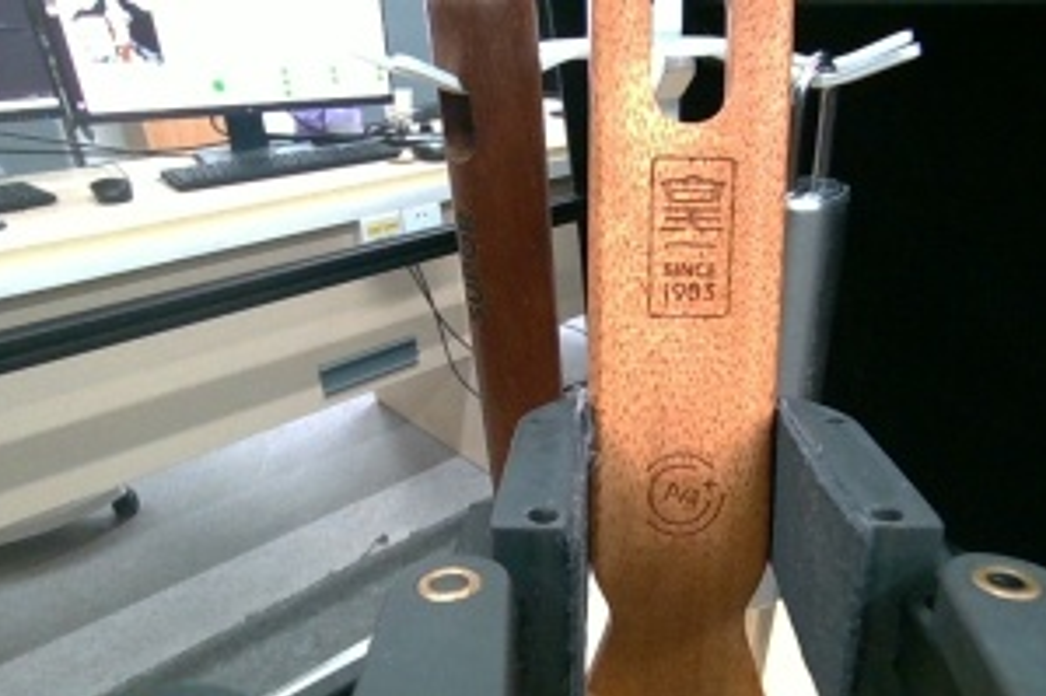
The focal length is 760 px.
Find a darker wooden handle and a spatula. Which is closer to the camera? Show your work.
Darker wooden handle: at (498, 246), depth: about 13.5 cm
Spatula: at (687, 316), depth: about 9.7 cm
Depths: 9.7 < 13.5
Answer: spatula
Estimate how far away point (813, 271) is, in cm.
13.9
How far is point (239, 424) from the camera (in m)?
1.367
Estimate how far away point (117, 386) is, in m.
1.212
